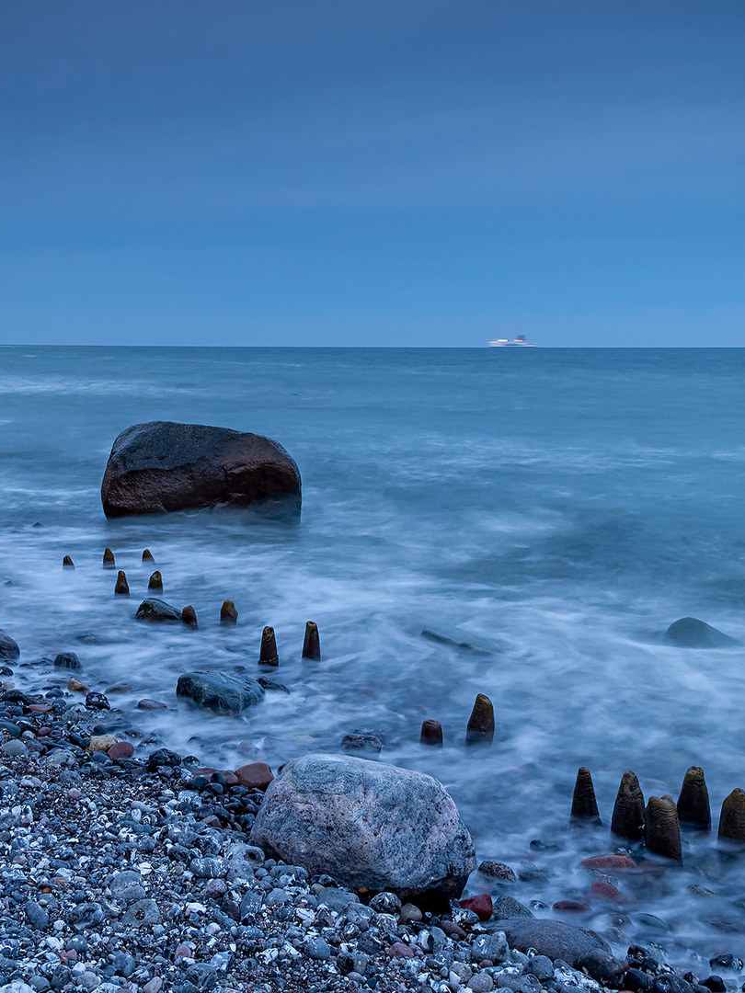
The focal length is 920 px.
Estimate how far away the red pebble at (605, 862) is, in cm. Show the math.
Edge pixels: (579, 862), (637, 864)
Actual size ≈ 24.0 cm
Size in the image = sqrt((637 - 579)^2 + (864 - 862)^2) = 58 px
Distance from the camera = focal length * actual size / size in the image = 920 * 24.0 / 58 = 380.7 cm
